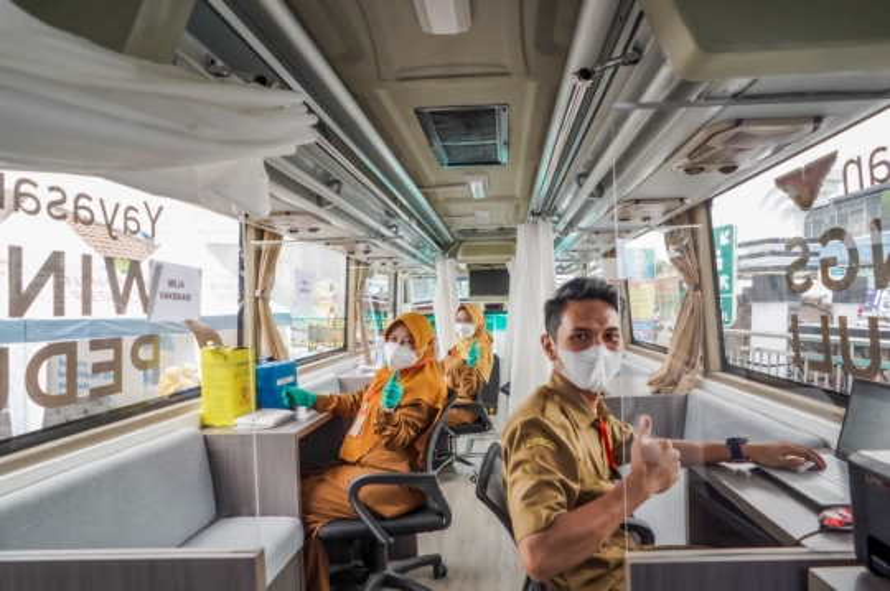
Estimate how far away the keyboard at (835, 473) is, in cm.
169.1
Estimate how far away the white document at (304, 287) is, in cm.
397.7
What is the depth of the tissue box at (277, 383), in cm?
283.9
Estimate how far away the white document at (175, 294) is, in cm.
227.5
